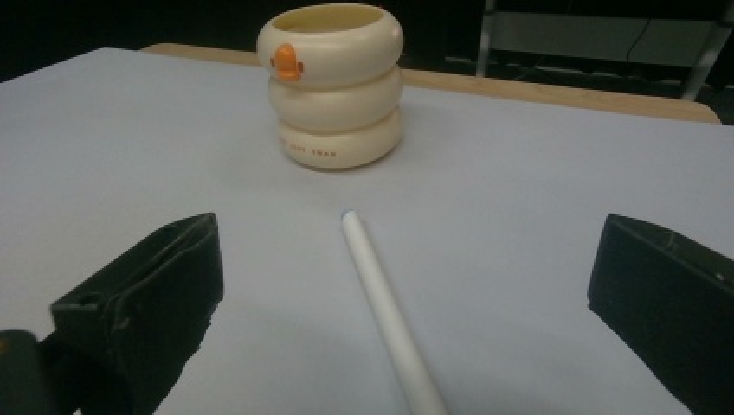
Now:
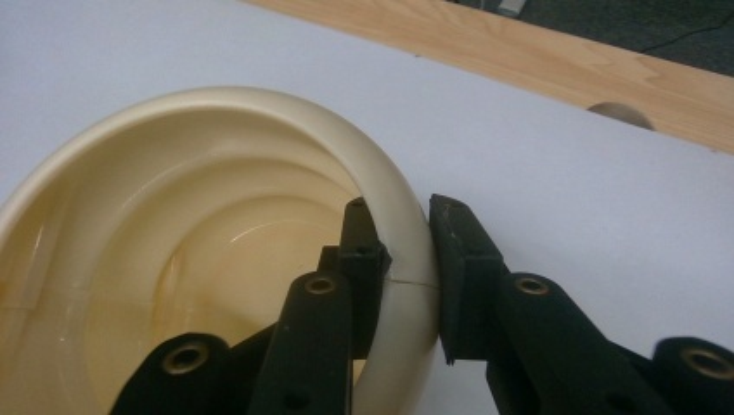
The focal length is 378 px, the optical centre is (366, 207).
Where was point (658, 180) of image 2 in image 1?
[457, 108]
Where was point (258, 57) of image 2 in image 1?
[220, 80]
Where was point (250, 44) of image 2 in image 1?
[216, 75]
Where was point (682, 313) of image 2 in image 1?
[458, 153]
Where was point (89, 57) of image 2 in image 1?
[112, 86]
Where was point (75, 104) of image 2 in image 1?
[96, 102]
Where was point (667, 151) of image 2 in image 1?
[465, 98]
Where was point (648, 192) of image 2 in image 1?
[449, 113]
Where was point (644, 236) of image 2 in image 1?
[442, 127]
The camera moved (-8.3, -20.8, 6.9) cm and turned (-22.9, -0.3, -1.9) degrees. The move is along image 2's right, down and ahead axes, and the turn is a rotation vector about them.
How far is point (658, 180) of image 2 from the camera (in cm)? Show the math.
Match in image 1: (457, 108)
Lens distortion: small
Without the rotation = (457, 108) rotated by (22.9, 0.3, 1.9) degrees = (486, -80)
Shift in y = -80 - 180 = -260 px
Pixels from centre = -80 - 207 = -287 px
Depth = (focal length · move down - pixels from centre · move ahead) / shift = (378 · (-20.8) - (-287) · 6.9) / (-260) = (-7862.4 - (-1980.3)) / (-260) = -5882.1 / (-260) = 22.6 cm
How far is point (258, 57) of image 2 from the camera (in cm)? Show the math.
Match in image 1: (220, 80)
Lens distortion: small
Without the rotation = (220, 80) rotated by (22.9, 0.3, 1.9) degrees = (192, -133)
Shift in y = -133 - 57 = -190 px
Pixels from centre = -133 - 207 = -340 px
Depth = (focal length · move down - pixels from centre · move ahead) / shift = (378 · (-20.8) - (-340) · 6.9) / (-190) = (-7862.4 - (-2346)) / (-190) = -5516.4 / (-190) = 29.0 cm
